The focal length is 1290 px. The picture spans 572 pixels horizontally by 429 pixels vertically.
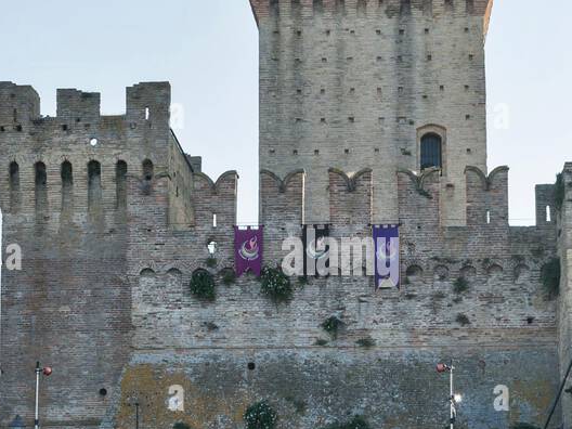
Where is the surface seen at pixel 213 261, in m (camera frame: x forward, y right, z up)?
(37.62, -2.08, -1.37)

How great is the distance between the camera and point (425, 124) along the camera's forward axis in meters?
45.3

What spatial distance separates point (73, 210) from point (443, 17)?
602 inches

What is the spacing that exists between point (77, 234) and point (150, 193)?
2.64m

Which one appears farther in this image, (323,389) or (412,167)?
(412,167)

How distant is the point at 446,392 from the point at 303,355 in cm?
420

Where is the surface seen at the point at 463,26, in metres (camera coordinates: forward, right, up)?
(45.91, 6.24, 6.60)

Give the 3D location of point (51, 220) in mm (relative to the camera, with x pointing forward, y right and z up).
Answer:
(39452, -7066, -195)

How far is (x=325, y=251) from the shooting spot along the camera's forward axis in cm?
3713

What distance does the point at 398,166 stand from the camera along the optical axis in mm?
44929

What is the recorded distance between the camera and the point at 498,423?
35.1 metres

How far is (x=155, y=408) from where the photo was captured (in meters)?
36.2

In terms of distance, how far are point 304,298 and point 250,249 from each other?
6.86 feet

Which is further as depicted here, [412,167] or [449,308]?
[412,167]

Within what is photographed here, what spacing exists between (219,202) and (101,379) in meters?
6.27

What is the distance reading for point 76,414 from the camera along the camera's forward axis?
37.8 meters

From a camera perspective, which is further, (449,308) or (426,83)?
(426,83)

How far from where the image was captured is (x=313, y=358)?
36.5 meters

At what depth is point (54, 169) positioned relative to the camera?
39623 mm

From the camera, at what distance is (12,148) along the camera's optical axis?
3988cm

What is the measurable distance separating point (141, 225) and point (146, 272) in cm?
142
